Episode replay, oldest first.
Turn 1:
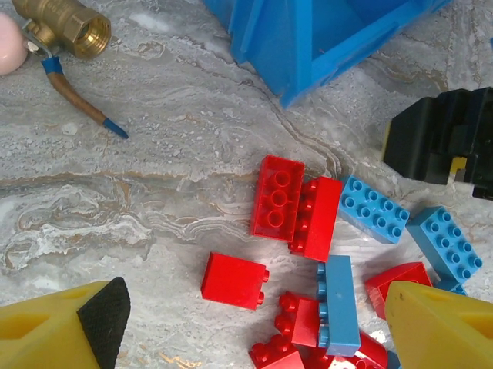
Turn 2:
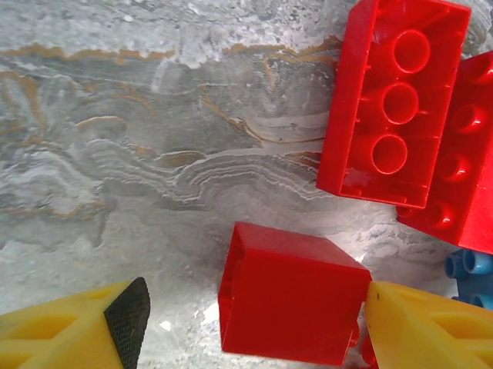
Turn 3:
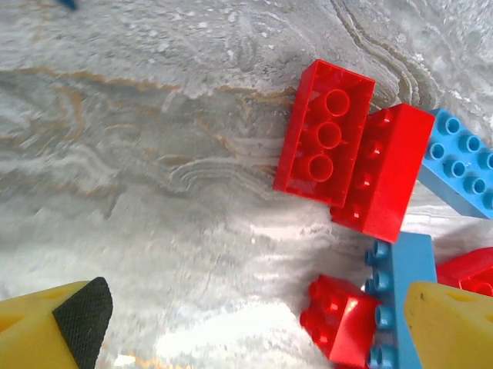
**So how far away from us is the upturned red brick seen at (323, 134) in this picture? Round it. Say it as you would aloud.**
Six inches.

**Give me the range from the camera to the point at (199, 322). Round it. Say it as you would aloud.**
Six inches.

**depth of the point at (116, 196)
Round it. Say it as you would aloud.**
Six inches.

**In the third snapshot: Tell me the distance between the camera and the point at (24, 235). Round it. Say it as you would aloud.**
Five inches.

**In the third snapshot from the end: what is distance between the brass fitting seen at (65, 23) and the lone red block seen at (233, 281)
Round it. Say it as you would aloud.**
Nine inches.

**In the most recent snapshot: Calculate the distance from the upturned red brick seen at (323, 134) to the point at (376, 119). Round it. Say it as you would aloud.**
One inch.

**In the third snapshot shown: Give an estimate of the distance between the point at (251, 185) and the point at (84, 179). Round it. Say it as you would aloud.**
Three inches.

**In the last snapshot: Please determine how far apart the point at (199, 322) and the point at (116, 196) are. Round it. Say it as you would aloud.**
Three inches.

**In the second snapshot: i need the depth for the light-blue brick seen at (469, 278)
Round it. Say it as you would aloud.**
Four inches.

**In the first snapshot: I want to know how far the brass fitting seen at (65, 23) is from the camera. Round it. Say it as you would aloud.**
Eight inches.

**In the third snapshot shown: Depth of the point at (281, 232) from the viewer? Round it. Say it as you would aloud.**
Six inches.

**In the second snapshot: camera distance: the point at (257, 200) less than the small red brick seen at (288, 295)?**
No.

